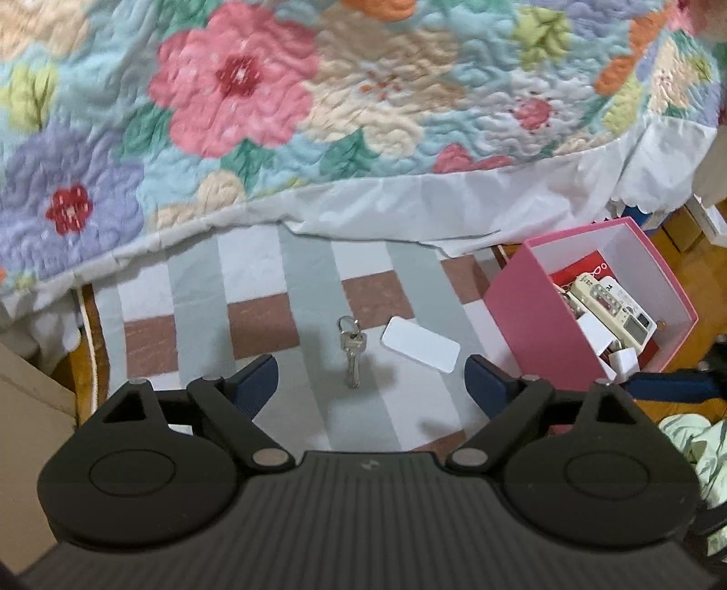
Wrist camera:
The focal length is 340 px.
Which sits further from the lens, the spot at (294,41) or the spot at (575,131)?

The spot at (575,131)

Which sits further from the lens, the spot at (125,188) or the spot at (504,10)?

The spot at (125,188)

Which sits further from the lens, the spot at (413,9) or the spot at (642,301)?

The spot at (642,301)

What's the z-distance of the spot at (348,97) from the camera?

11.7 in

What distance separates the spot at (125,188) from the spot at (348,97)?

9.0 in

